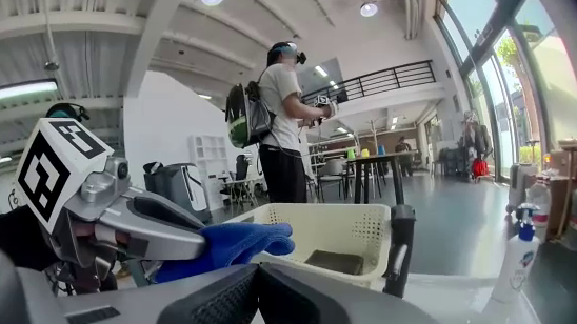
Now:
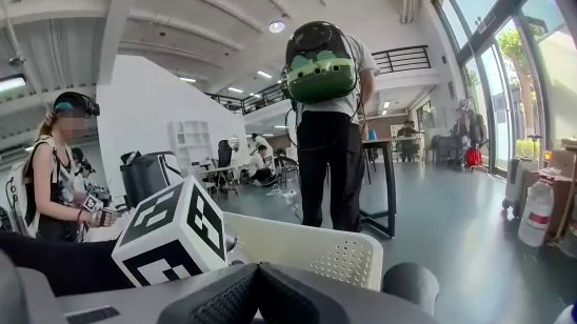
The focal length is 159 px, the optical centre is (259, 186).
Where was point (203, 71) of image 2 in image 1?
[218, 88]
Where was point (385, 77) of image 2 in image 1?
[393, 93]
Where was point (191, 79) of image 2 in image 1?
[207, 96]
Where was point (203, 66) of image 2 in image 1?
[218, 84]
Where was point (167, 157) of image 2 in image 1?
[190, 168]
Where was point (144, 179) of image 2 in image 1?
[168, 188]
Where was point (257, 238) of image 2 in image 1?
[307, 219]
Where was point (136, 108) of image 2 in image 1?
[159, 122]
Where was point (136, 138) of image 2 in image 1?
[157, 149]
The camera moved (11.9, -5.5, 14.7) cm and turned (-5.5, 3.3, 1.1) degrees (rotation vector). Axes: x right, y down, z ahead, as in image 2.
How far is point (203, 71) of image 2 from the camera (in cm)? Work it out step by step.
Same point in image 1: (218, 88)
Lens distortion: too large to triangulate
Estimated depth ≈ 640.0 cm
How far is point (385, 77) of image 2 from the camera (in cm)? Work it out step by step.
Same point in image 1: (393, 93)
Lens distortion: too large to triangulate
Estimated depth ≈ 343.6 cm
